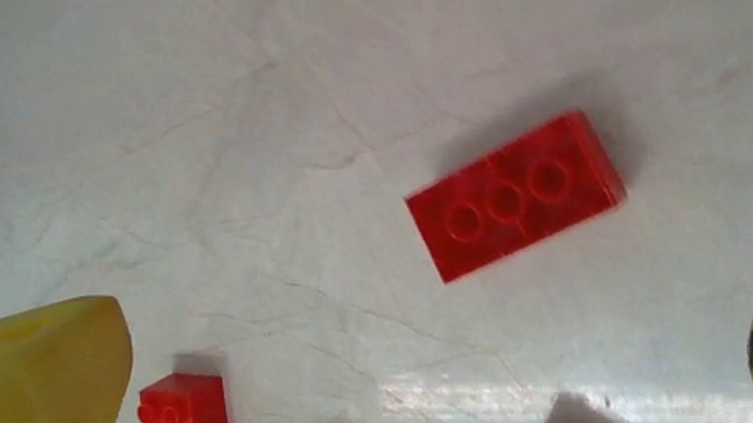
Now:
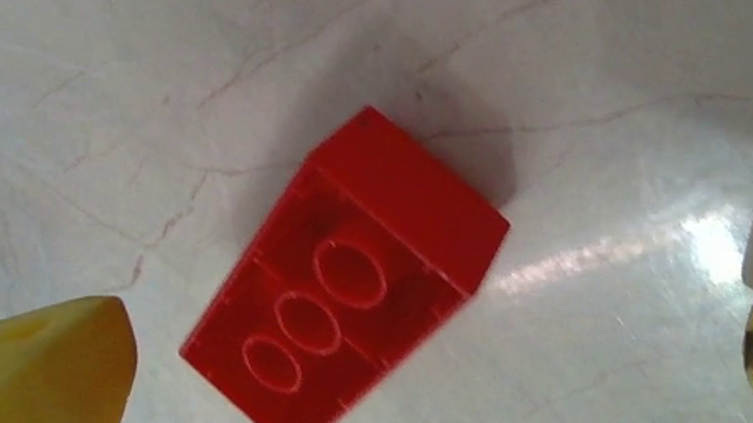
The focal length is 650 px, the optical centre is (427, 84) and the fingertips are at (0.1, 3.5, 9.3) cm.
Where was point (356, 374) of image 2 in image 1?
[514, 240]
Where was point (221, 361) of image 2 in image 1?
[431, 211]
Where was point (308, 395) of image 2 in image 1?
[477, 246]
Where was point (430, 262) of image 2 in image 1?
[601, 180]
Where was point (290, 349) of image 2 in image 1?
[482, 215]
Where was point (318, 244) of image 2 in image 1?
[537, 158]
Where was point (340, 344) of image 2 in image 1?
[515, 219]
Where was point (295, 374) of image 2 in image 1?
[476, 231]
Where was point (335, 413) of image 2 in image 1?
[488, 260]
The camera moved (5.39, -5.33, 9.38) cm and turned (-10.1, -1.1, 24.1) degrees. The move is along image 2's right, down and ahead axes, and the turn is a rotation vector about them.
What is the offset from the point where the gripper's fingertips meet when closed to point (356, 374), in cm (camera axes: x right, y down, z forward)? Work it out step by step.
In image 1: (514, 240)
Lens distortion: small
Corrected for the turn = (514, 240) rotated by (10.1, 1.1, -24.1) degrees = (556, 76)
Shift in y = 76 − 374 = -298 px
Pixels from centre = 76 − 84 = -8 px
Depth = (focal length × move down − pixels from centre × move ahead) ÷ shift = (650 × (-5.33) − (-8) × 9.38) ÷ (-298) = (-3464.5 − (-75.04)) ÷ (-298) = -3389.46 ÷ (-298) = 11.4 cm
Right of the camera = (x − centre x) × depth ÷ focal length = (356 − 427) × 11.4 ÷ 650 = -1.2 cm
Down from the camera = (y − centre y) × depth ÷ focal length = (374 − 84) × 11.4 ÷ 650 = 5.1 cm
Offset = (right, down, depth) − fingertips = (-1.2, 5.1, 11.4) − (0.1, 3.5, 9.3) = (-1.3, 1.6, 2.1) cm
Would closing now pinch that exact spot? no
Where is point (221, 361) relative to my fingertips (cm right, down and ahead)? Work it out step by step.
In image 1: (431, 211)
Lens distortion: small
Corrected for the turn = (431, 211) rotated by (10.1, 1.1, -24.1) degrees = (470, 83)
Shift in y = 83 − 361 = -278 px
Pixels from centre = 83 − 84 = -1 px
Depth = (focal length × move down − pixels from centre × move ahead) ÷ shift = (650 × (-5.33) − (-1) × 9.38) ÷ (-278) = (-3464.5 − (-9.38)) ÷ (-278) = -3455.12 ÷ (-278) = 12.4 cm
Right of the camera = (x − centre x) × depth ÷ focal length = (221 − 427) × 12.4 ÷ 650 = -3.9 cm
Down from the camera = (y − centre y) × depth ÷ focal length = (361 − 84) × 12.4 ÷ 650 = 5.3 cm
Offset = (right, down, depth) − fingertips = (-3.9, 5.3, 12.4) − (0.1, 3.5, 9.3) = (-4.0, 1.8, 3.1) cm
Would closing now pinch that exact spot? no
